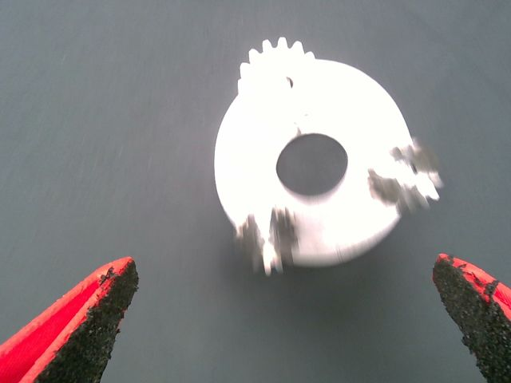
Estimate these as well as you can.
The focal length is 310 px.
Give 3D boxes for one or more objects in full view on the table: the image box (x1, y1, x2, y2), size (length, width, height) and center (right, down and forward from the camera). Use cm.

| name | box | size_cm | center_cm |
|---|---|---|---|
| white ring with gears | [215, 38, 414, 272] | [14.0, 13.0, 2.1] | [3.7, -1.9, 21.0] |

